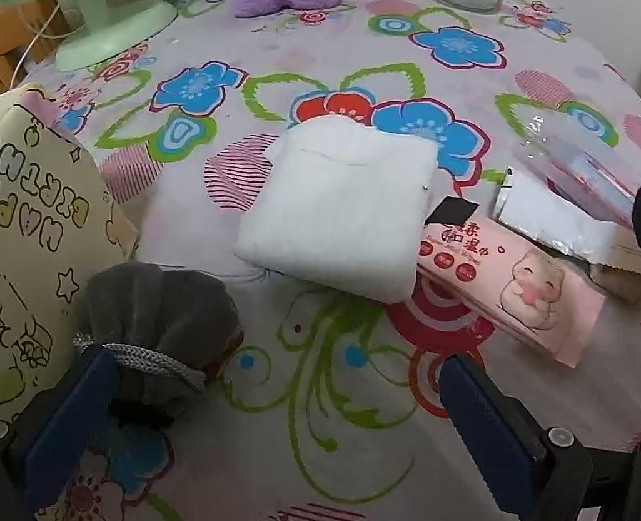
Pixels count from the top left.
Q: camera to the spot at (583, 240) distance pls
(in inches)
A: 5.5
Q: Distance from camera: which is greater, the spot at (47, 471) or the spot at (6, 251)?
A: spot at (6, 251)
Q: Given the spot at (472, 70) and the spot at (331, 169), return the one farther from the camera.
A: spot at (472, 70)
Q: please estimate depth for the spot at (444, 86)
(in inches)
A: 9.3
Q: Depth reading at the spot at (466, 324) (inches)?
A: 5.6
